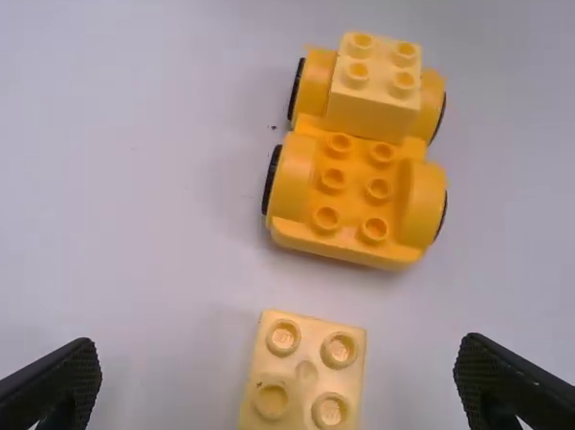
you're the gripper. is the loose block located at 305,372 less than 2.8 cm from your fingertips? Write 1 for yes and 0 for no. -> 1
